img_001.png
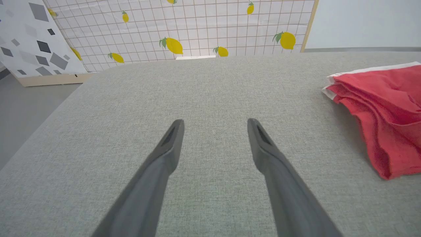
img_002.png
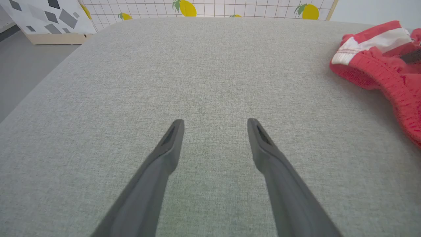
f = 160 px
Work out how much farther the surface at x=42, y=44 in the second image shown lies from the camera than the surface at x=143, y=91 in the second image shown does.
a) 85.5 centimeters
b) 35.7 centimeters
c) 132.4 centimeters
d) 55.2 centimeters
a
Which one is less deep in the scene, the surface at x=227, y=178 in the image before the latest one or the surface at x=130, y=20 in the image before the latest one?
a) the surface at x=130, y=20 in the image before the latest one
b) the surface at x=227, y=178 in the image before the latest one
b
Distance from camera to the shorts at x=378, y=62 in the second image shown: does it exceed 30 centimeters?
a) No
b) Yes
a
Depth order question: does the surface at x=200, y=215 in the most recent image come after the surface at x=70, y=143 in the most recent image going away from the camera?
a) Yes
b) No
b
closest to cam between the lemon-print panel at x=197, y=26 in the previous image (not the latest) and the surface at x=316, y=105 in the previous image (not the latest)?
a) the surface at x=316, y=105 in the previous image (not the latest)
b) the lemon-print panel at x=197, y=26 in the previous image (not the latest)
a
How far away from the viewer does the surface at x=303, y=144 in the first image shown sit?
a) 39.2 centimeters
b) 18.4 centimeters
b
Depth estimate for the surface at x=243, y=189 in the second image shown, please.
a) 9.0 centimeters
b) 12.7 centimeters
b
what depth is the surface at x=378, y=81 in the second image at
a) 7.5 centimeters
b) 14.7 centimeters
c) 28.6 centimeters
b
